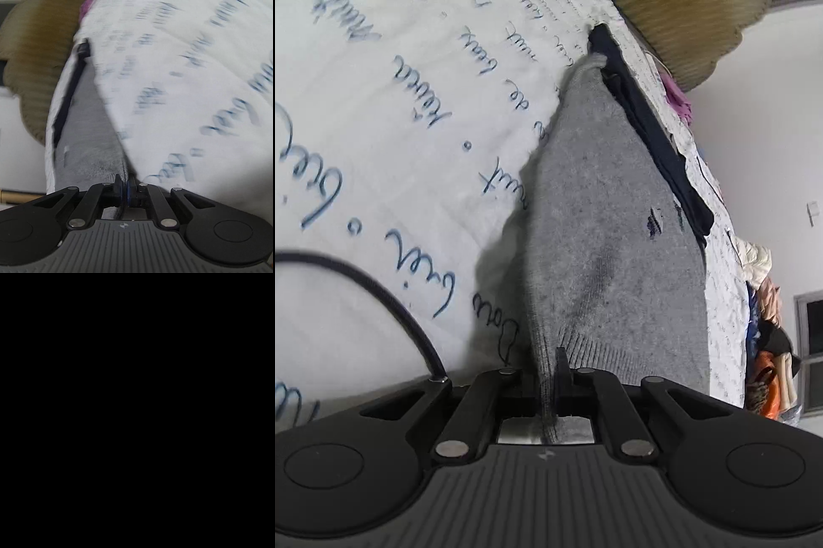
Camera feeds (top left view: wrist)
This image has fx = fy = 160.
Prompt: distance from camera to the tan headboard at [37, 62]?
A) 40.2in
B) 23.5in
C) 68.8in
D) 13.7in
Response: A

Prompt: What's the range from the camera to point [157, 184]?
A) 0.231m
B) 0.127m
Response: B

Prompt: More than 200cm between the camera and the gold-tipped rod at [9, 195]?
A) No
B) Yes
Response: A

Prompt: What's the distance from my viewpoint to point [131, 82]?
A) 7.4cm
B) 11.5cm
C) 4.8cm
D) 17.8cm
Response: D

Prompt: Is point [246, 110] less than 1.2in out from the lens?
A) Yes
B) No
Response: B

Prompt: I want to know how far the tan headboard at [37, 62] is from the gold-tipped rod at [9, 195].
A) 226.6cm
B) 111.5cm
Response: B

